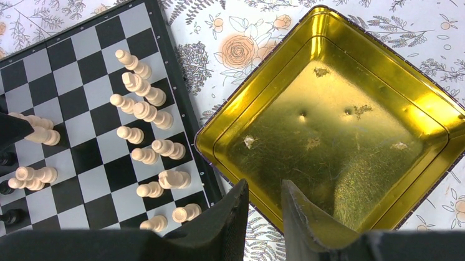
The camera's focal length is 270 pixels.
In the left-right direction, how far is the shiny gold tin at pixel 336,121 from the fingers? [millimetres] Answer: right by 70
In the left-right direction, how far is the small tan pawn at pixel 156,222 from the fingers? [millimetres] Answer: left by 105
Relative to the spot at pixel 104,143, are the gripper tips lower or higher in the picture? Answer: lower
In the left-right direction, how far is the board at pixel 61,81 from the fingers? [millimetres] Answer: left by 232
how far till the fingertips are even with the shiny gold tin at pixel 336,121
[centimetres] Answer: 11.2
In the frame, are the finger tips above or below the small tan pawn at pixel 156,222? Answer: above
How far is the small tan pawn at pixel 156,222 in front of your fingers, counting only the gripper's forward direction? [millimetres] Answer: 32
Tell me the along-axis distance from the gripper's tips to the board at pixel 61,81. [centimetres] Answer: 17.3
